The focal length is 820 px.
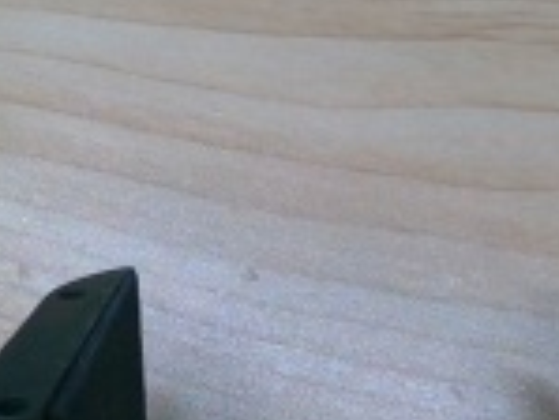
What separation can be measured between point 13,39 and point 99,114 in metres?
0.024

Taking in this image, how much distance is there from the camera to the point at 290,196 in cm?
12.9

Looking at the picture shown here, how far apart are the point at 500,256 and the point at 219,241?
1.67 inches

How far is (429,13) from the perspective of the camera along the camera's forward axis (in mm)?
152

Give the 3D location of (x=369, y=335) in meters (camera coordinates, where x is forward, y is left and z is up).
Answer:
(0.115, -0.013, -0.018)

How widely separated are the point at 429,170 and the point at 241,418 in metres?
0.051

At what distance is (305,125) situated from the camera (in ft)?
0.449

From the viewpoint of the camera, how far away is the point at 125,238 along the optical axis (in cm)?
12.4

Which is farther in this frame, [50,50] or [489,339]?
[50,50]

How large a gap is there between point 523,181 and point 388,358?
0.039 m

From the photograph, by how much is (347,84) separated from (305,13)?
0.060 ft

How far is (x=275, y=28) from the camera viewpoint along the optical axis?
150 millimetres

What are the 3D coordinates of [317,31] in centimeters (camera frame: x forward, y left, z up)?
(14.9, -0.7, 3.1)

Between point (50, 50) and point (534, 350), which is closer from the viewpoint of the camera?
point (534, 350)

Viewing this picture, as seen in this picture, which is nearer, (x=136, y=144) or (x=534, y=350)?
(x=534, y=350)

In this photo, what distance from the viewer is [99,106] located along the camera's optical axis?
139 millimetres

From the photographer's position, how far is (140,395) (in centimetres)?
10.5

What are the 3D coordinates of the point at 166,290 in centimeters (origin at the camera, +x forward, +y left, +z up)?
(11.9, 1.6, -1.2)

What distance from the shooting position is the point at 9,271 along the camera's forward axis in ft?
0.395

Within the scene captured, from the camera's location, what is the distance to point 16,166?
13.2cm

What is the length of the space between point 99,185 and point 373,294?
46 millimetres
